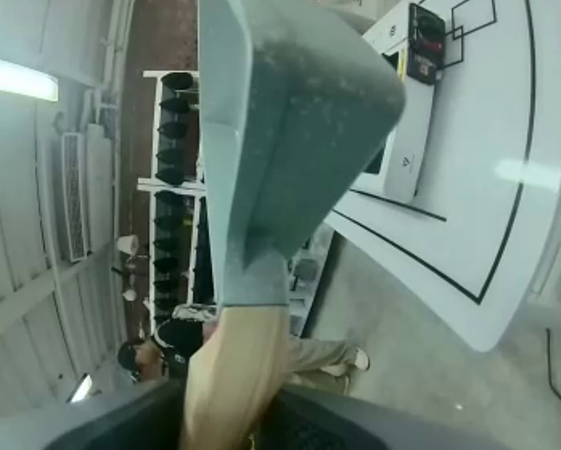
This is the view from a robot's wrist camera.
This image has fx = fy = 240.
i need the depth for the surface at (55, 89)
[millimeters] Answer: The surface at (55, 89) sits about 1214 mm away.
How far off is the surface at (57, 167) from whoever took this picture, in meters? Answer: The surface at (57, 167) sits about 1.691 m away.
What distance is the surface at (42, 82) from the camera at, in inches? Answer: About 42.2 in from the camera.
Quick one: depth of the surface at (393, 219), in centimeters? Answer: 49.9 cm from the camera.
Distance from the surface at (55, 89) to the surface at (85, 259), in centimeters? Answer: That's roughly 183.3 cm.
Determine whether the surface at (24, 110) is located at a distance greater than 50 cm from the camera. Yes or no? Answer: Yes
